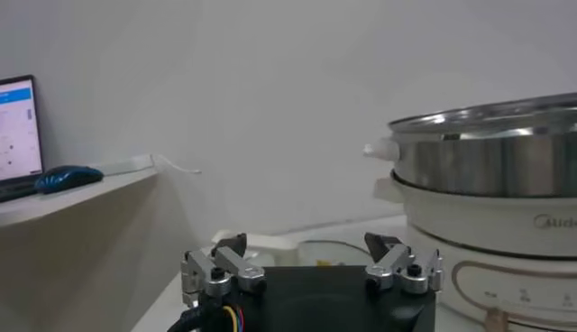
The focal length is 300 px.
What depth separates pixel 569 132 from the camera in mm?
236

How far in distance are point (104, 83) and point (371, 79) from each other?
583mm

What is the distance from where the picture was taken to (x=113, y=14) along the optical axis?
24.48 inches

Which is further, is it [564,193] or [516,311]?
[516,311]

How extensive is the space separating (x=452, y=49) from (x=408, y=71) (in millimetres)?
101

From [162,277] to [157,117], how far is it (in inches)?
15.10

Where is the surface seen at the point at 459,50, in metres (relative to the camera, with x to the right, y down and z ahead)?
(0.365, -0.256, 0.631)

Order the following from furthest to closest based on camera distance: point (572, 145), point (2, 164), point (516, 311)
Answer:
point (2, 164), point (516, 311), point (572, 145)

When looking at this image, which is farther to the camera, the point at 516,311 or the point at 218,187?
the point at 218,187

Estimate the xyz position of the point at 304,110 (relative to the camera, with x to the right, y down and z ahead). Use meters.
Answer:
(0.034, -0.132, 0.653)

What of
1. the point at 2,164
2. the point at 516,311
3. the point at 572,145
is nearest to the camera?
the point at 572,145

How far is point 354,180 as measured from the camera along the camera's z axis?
0.679 m

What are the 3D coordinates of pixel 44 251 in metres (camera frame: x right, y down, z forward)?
(-0.588, 0.193, 0.709)

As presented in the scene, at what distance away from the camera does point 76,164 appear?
2.202 ft

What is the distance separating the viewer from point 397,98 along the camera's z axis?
0.648 metres

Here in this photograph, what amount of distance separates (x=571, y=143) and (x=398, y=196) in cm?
17.3

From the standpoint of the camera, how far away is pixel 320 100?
0.650 meters

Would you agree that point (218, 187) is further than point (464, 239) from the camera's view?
Yes

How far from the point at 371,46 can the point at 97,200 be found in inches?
27.78

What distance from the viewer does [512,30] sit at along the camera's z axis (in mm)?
623

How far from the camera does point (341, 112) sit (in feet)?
2.144

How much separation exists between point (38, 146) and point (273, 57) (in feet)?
1.766

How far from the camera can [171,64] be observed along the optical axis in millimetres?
637
